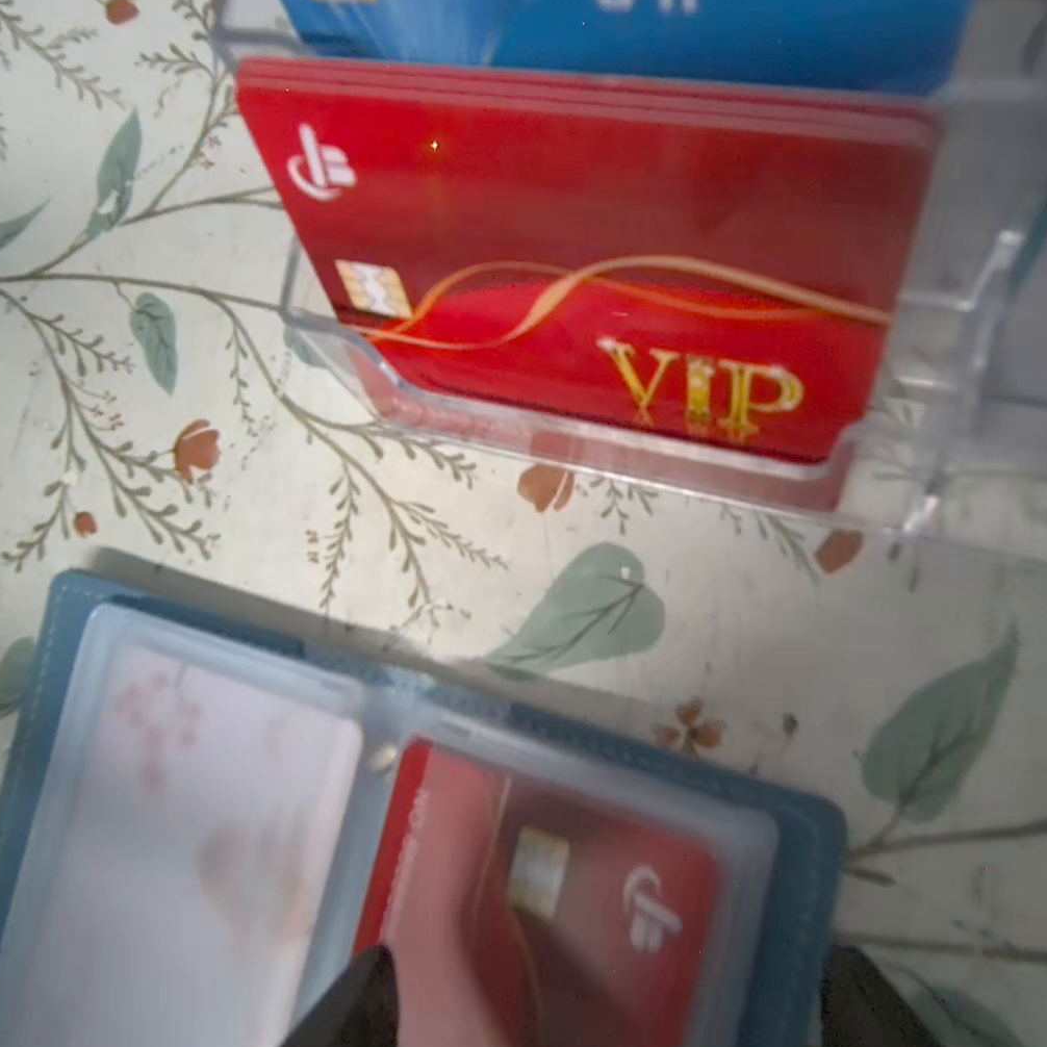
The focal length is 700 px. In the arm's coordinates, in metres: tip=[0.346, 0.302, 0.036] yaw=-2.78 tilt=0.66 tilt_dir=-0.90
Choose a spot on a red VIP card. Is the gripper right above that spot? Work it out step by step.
Red VIP card: at (580, 898)
Spot straight below the gripper: (622, 963)
Gap right in the picture ≈ -0.007 m
Gap up in the picture ≈ 0.008 m
Picture right, in the arm's axes = (cos(yaw), sin(yaw)) = (cos(-2.78), sin(-2.78)) = (-0.935, -0.354)
Picture up, in the arm's axes = (-sin(yaw), cos(yaw)) = (0.354, -0.935)
Move = gap right * picture right + gap up * picture up = -0.007 * (-0.935, -0.354) + 0.008 * (0.354, -0.935) = (0.009, -0.005) m
Goal = tip + move = (0.346, 0.302) + (0.009, -0.005) = (0.355, 0.297) m
Distance to move = sqrt(0.009^2 + (-0.005)^2) = 0.010 m
Lined up (within 0.02 m)? 0.010 < 0.02, so yes
